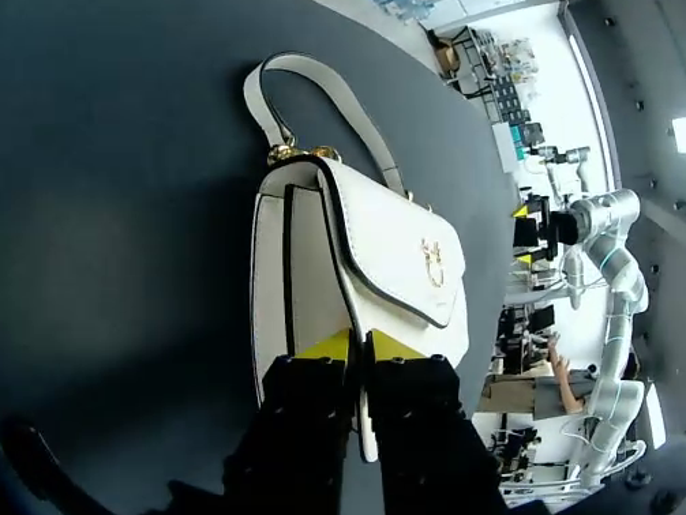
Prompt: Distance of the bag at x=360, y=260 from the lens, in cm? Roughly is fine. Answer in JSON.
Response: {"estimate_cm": 11}

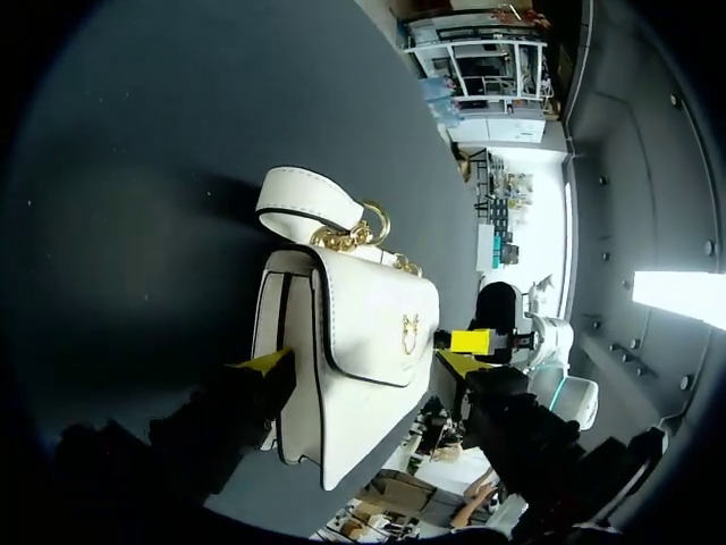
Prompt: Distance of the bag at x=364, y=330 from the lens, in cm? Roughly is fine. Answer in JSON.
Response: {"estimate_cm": 13}

